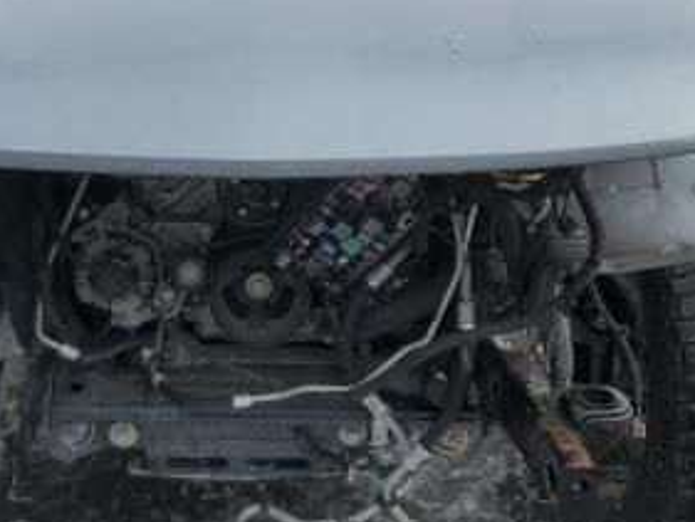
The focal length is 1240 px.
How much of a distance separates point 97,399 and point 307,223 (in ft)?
1.59

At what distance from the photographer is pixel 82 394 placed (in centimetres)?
221

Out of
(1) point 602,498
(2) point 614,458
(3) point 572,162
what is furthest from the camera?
(2) point 614,458

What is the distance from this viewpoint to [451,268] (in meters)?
2.22

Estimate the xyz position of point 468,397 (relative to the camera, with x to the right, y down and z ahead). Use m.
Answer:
(0.22, 0.25, 2.38)

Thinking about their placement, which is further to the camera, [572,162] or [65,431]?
[65,431]

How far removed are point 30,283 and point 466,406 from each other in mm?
826

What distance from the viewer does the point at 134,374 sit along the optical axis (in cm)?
226

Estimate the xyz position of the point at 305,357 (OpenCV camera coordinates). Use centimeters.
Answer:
(-8, 17, 226)

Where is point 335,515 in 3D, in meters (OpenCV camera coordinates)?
(-0.03, 0.56, 2.83)

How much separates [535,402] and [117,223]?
2.58 ft

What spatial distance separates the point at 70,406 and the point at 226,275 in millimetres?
362

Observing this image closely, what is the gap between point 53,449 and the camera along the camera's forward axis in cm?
223

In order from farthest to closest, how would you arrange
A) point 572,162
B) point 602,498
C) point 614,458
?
point 614,458
point 602,498
point 572,162

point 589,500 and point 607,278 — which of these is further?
point 607,278

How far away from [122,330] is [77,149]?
647 mm

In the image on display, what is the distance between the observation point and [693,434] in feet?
7.94

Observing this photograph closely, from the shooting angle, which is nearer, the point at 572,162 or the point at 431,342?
the point at 572,162

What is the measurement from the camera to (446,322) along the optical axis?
7.44ft

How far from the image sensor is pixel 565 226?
2.15 metres

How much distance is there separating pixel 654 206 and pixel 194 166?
83 cm

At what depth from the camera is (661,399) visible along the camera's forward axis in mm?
2439

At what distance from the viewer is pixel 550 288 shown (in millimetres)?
2137
